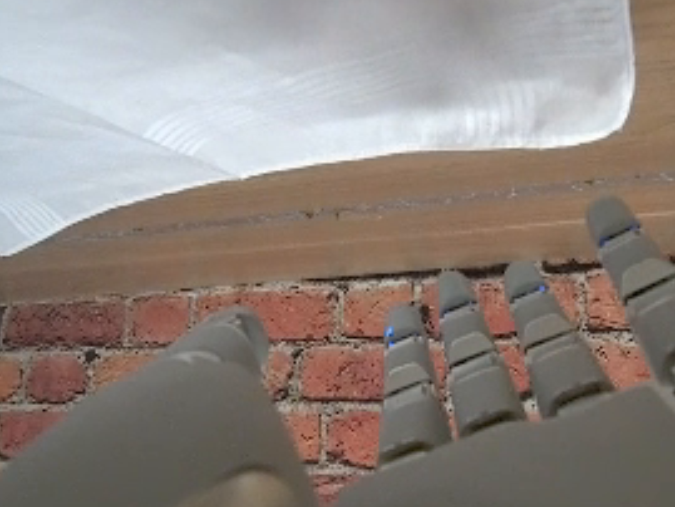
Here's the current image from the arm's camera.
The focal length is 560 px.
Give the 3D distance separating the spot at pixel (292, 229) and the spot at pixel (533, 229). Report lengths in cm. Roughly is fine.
21 cm
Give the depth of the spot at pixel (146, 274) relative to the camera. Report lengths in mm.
647 mm
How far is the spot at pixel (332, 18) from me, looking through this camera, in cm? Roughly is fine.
19 cm
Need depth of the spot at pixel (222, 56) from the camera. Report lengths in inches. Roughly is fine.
8 in
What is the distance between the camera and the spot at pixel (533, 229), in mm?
469 mm
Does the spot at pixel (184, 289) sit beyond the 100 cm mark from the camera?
no
